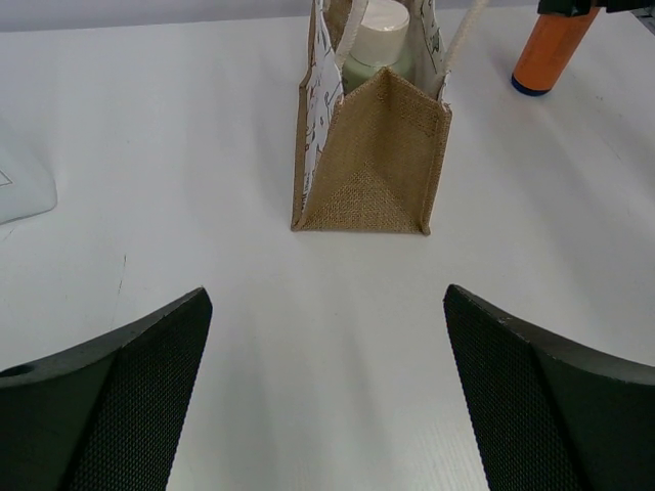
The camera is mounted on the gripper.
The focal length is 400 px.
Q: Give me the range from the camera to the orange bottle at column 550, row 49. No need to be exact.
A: 19 inches
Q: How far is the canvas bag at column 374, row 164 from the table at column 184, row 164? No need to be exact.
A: 8 inches
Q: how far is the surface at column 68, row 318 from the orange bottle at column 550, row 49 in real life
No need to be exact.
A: 23 inches
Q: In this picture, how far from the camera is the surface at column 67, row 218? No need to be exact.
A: 15 inches
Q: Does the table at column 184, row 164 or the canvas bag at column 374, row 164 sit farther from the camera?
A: the table
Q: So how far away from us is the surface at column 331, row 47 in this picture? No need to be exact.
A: 12 inches
